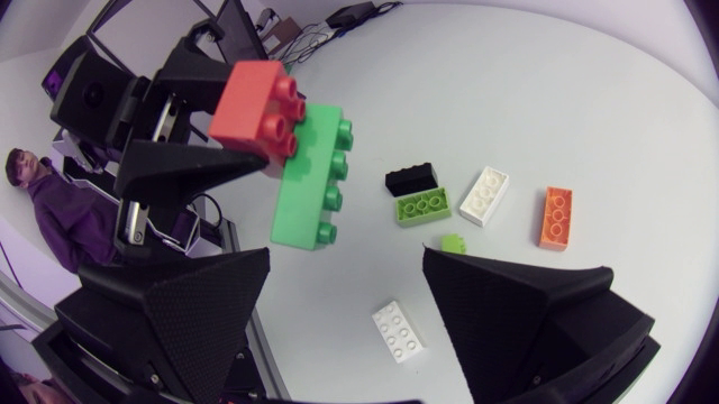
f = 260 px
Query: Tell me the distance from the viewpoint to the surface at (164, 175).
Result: 92 millimetres
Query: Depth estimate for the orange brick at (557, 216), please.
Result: 197 millimetres
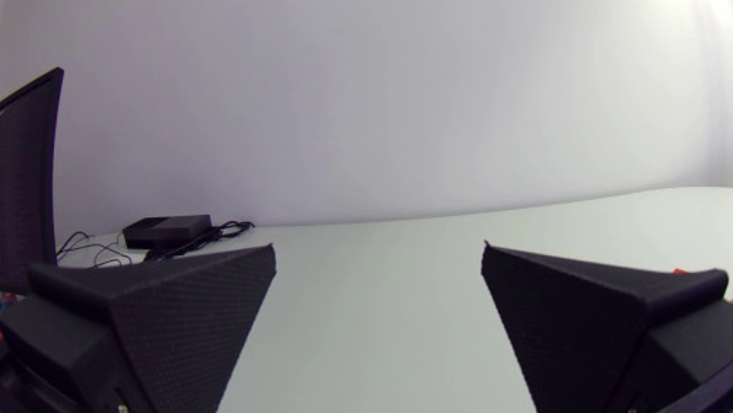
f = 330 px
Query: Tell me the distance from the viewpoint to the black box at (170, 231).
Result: 696 millimetres
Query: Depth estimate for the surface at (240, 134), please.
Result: 780 millimetres
